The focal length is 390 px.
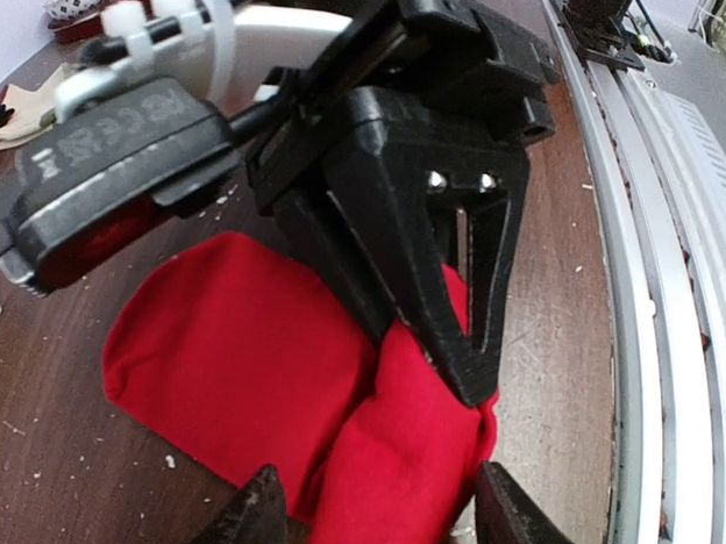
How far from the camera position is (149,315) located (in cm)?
14.0

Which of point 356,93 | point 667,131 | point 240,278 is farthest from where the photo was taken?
point 667,131

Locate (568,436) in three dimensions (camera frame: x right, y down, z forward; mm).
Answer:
(72, 58, 116)

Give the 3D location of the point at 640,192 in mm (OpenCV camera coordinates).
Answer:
(157, -46, 180)

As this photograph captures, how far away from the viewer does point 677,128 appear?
217mm

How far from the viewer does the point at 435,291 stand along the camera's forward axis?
3.67 inches

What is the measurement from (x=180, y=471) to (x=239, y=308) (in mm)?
63

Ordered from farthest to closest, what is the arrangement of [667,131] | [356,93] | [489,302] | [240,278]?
1. [667,131]
2. [240,278]
3. [489,302]
4. [356,93]

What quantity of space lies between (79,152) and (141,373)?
101 mm

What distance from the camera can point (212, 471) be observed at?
115 mm

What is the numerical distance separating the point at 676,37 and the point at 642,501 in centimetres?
57.7

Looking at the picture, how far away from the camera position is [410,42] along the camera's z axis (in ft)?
0.25

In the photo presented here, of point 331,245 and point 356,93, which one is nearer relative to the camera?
point 356,93

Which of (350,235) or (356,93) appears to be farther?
(350,235)

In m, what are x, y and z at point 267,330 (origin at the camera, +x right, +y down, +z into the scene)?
(-0.034, 0.021, 0.134)

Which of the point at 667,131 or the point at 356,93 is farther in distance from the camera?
the point at 667,131

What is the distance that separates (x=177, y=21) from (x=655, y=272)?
8.07 inches

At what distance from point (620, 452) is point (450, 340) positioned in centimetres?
8.8

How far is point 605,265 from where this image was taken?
15.5 centimetres

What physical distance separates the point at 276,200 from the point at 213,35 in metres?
0.06

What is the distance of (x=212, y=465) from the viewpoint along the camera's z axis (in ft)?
0.37

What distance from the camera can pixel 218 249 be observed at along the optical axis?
0.494 ft

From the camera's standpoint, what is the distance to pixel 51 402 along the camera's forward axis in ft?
0.41
